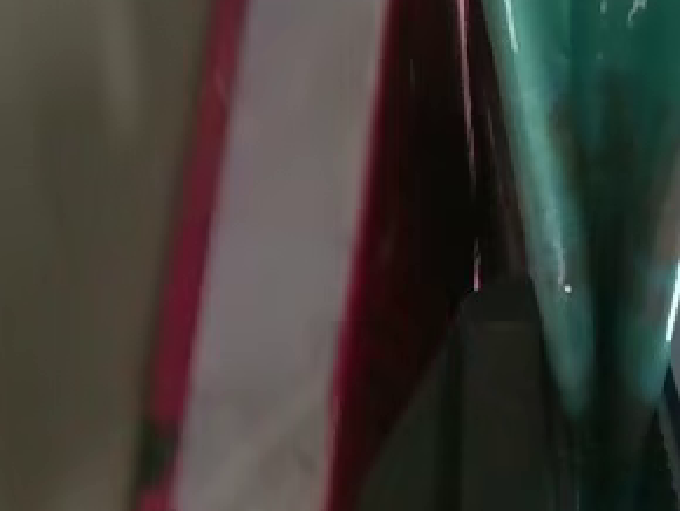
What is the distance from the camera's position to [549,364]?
0.070 meters

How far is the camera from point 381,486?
0.218 feet

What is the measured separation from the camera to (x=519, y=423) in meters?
0.065

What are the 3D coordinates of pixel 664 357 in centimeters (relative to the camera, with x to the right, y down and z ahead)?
(2.4, 0.8, 6.6)

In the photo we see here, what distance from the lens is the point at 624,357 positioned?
66mm

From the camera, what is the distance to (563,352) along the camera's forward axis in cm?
6.8

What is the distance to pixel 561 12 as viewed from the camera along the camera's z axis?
67mm

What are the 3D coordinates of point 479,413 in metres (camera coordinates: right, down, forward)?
(0.010, 0.012, 0.066)

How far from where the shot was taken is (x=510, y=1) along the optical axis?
66mm

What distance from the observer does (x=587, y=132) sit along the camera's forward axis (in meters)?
0.066

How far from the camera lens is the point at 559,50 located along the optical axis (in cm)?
6.6
